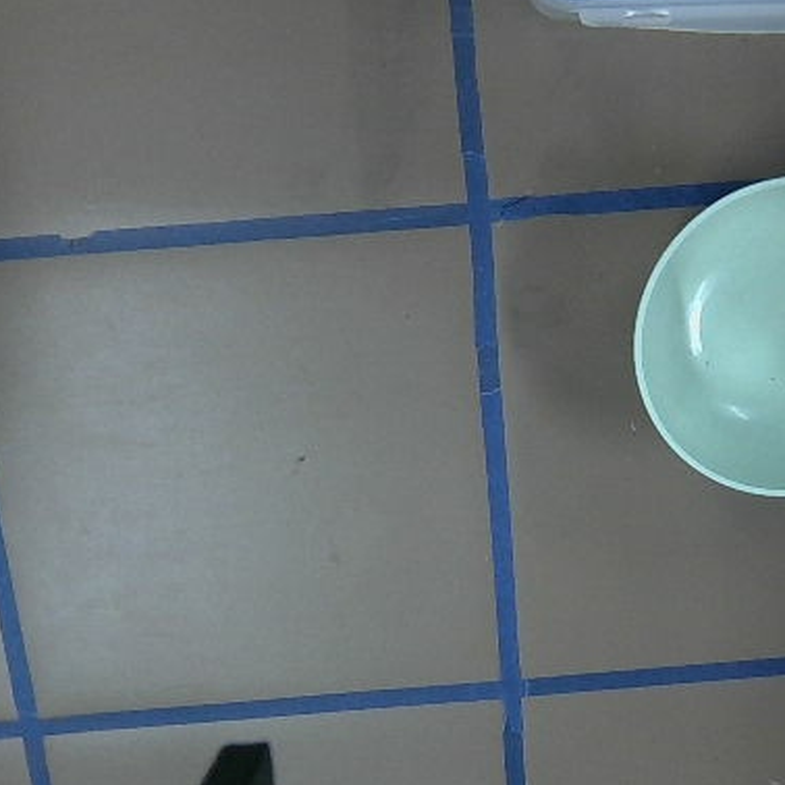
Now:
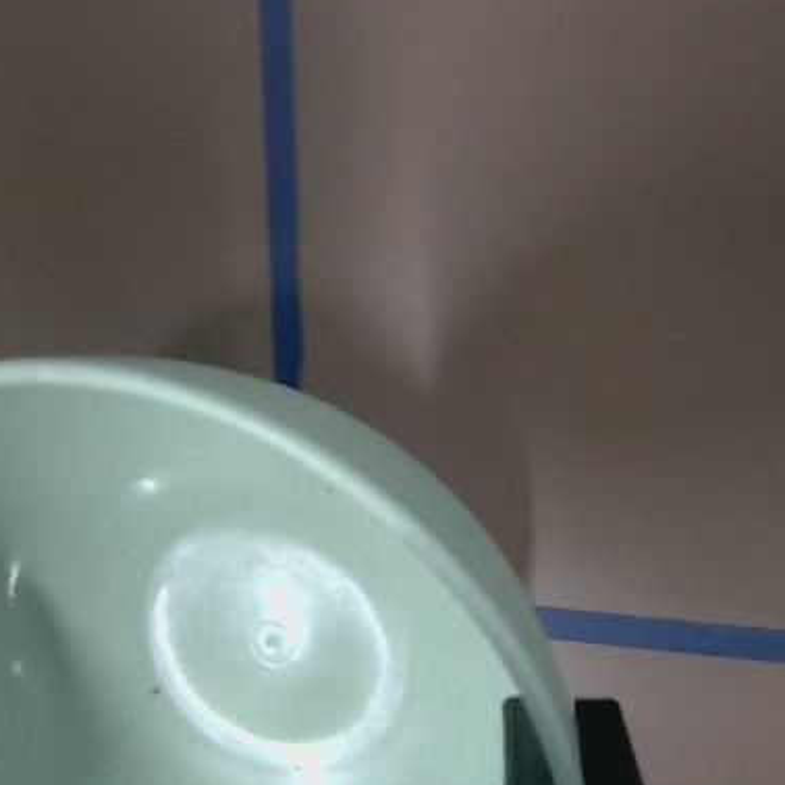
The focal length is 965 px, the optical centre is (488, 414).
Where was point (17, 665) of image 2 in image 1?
out of view
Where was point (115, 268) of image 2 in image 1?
out of view
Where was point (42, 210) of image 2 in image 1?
out of view
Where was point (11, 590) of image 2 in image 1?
out of view
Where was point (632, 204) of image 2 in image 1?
out of view
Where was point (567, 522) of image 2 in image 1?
[156, 172]
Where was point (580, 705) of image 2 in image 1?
on the gripper
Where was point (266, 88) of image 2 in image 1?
out of view
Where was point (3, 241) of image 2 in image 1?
out of view
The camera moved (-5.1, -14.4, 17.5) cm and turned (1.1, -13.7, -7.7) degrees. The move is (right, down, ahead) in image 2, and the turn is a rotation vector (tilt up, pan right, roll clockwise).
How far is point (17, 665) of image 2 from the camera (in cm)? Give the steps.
In image 1: out of view, so can't triangulate
Estimated depth ~ 19.4 cm
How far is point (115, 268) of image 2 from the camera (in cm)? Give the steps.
In image 1: out of view, so can't triangulate
Estimated depth ~ 30.4 cm
